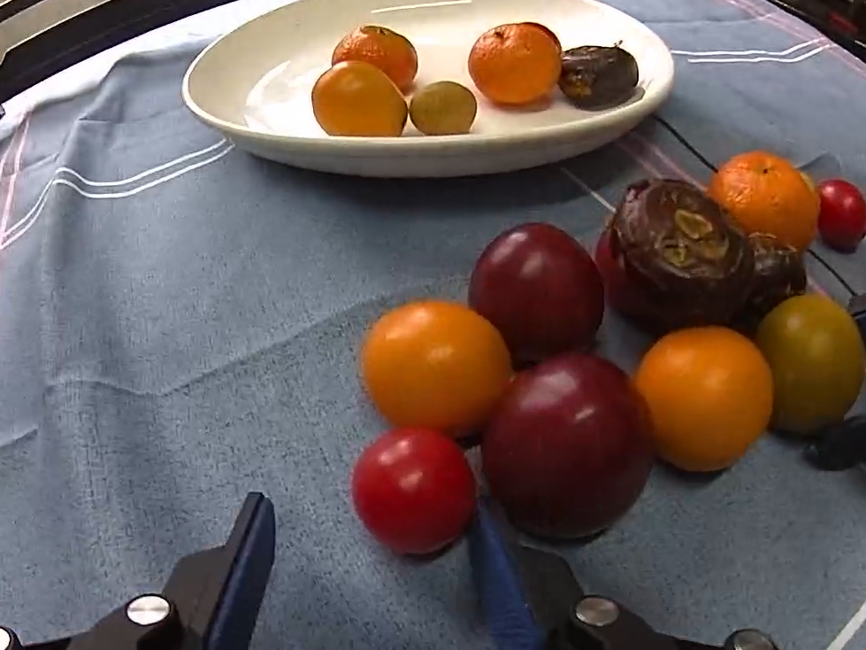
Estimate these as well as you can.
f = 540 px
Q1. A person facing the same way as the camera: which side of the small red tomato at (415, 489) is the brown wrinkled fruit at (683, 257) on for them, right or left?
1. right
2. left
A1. 1

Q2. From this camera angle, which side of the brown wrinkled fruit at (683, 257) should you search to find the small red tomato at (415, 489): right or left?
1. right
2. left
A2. 2

